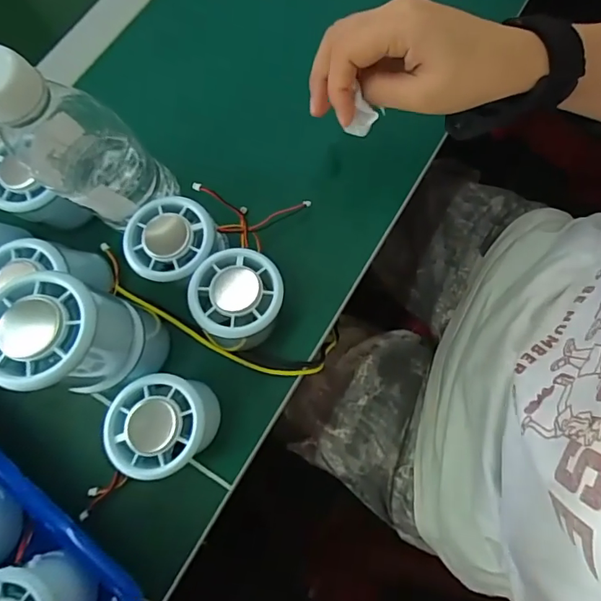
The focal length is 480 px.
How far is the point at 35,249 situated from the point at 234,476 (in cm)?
19.9

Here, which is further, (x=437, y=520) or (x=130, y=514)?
(x=437, y=520)

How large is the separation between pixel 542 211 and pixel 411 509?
1.091ft

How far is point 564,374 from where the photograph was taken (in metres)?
0.323

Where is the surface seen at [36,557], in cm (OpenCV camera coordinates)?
(-15.1, 14.7, 33.3)

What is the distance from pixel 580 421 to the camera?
275mm

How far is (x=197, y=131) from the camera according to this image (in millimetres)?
479

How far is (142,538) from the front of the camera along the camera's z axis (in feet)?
1.175

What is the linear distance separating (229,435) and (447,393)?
0.705ft

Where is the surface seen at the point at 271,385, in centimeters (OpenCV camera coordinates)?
(-1.8, 5.8, 36.4)

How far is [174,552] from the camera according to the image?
0.356 meters

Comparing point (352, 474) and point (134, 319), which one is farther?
point (352, 474)

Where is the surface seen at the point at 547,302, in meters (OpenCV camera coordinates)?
(0.213, 0.001, 0.389)

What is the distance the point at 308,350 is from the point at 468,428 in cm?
17.1

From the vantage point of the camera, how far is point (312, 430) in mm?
547

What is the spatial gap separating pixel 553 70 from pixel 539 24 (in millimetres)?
32

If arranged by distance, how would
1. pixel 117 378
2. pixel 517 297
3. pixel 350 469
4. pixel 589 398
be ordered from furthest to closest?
pixel 350 469 > pixel 517 297 > pixel 117 378 > pixel 589 398

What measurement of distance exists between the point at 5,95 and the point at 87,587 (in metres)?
0.283

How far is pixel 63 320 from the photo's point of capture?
260mm

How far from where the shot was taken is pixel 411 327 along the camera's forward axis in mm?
633

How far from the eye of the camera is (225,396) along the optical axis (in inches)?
14.34

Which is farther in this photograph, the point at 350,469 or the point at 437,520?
the point at 350,469

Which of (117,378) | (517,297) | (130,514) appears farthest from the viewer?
(517,297)
